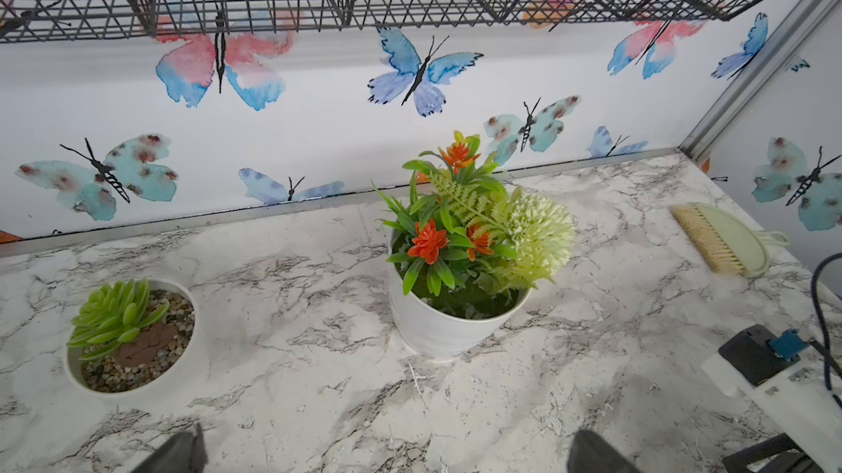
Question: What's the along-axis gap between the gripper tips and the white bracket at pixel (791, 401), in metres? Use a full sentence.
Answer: Only counting the approach direction, the white bracket at pixel (791, 401) is forward of the fingertip plane by 0.110 metres.

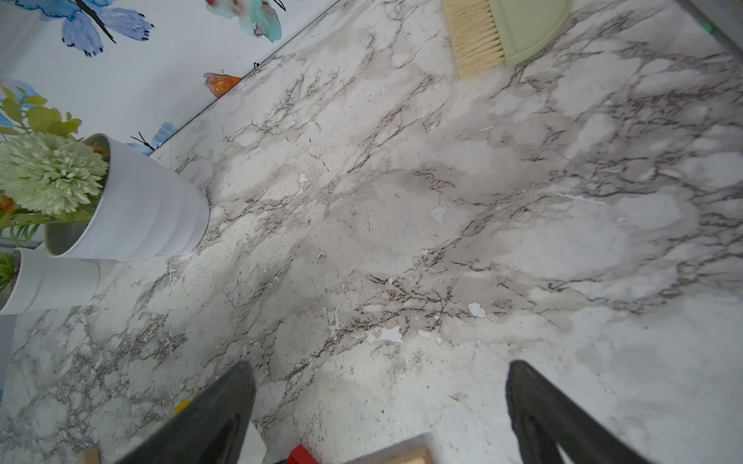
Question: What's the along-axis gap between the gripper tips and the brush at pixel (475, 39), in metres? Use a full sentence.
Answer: Only counting the approach direction, the brush at pixel (475, 39) is forward of the fingertip plane by 0.232 metres.

